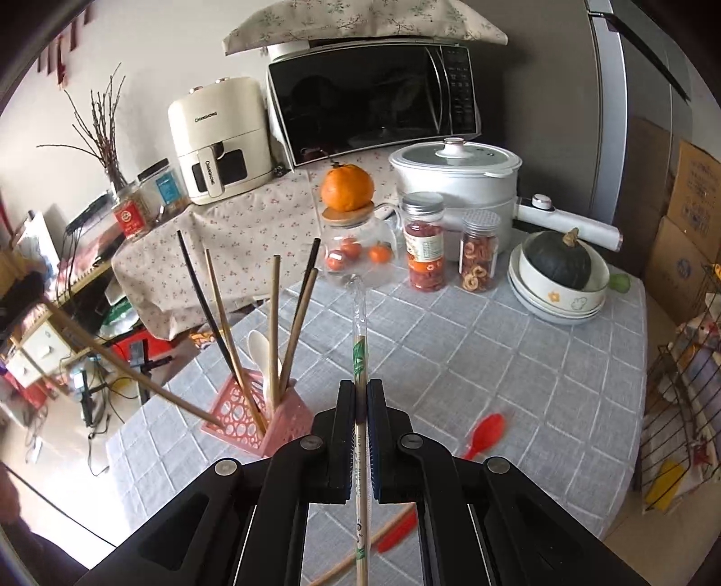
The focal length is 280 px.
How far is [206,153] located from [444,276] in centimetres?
52.0

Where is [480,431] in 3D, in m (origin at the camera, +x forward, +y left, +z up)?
(0.261, -0.126, -0.123)

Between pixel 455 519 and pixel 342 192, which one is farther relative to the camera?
pixel 342 192

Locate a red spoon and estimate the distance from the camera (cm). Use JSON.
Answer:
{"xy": [485, 435], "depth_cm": 25.8}

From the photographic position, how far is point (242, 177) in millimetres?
534

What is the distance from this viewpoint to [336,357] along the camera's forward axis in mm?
373

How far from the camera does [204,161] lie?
43.5 centimetres

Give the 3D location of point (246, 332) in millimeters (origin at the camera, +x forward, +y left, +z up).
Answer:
(438, 195, -25)

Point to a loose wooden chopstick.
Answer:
(134, 374)

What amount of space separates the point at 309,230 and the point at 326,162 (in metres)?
0.171

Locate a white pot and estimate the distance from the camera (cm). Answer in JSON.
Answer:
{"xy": [455, 180], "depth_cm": 34.9}

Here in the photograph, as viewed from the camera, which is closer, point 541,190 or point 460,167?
point 460,167

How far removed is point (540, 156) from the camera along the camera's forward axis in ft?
1.750

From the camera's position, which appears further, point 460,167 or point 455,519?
point 460,167

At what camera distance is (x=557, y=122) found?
1.380 ft

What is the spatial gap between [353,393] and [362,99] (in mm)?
585

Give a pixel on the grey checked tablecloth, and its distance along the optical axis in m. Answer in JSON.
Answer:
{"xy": [496, 361], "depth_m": 0.322}

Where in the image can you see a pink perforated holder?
(270,422)

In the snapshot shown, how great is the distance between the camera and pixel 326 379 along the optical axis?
0.351 m

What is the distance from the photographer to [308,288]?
0.167 m

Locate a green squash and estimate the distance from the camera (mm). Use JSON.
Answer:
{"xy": [559, 262], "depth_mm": 291}

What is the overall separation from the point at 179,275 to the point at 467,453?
737 mm

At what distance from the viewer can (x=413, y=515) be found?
0.706 ft
